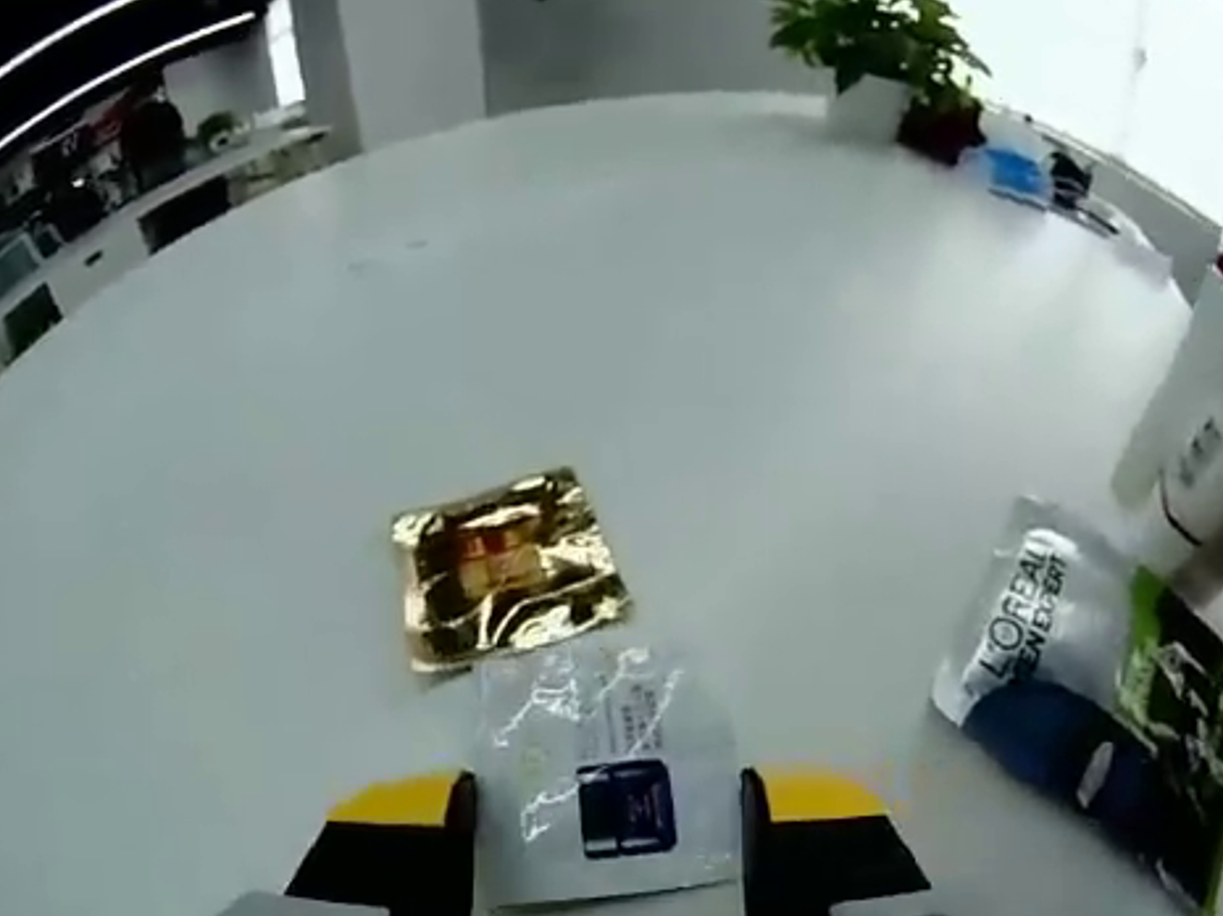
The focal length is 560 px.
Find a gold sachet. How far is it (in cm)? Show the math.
Position in the image: (508, 567)
Edges: (404, 600), (603, 540)
Size in pixels = √((603 - 404)² + (600 - 540)²) = 208 px
True size ≈ 6.3 cm
Distance from the camera = focal length · true size / size in pixels = 560 · 6.3 / 208 = 17.0 cm
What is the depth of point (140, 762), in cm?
12.4
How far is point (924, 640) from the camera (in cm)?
14.0
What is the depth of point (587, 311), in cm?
26.0
